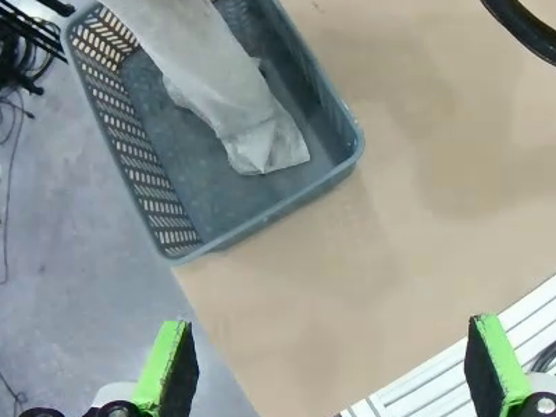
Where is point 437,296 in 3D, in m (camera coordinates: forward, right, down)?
(0.536, 0.175, 0.101)

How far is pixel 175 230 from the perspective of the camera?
53.0 centimetres

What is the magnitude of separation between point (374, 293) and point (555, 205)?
0.234 m

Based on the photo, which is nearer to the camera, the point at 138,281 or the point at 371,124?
the point at 371,124

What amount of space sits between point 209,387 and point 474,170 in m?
1.193

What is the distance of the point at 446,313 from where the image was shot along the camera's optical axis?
532 mm

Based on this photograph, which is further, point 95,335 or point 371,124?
point 95,335

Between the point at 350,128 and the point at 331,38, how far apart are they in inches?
6.88

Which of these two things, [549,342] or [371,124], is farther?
[549,342]

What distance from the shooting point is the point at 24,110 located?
1.675 m

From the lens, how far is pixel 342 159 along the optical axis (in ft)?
1.820

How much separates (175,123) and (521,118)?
1.361ft

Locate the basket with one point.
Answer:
(295, 181)

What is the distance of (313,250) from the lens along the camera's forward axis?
56.5 centimetres

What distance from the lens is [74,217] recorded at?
1.606 m

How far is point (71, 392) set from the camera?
157.2cm

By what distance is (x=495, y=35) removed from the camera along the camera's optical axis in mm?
542

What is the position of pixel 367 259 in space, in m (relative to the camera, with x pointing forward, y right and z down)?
(0.553, 0.099, 0.057)
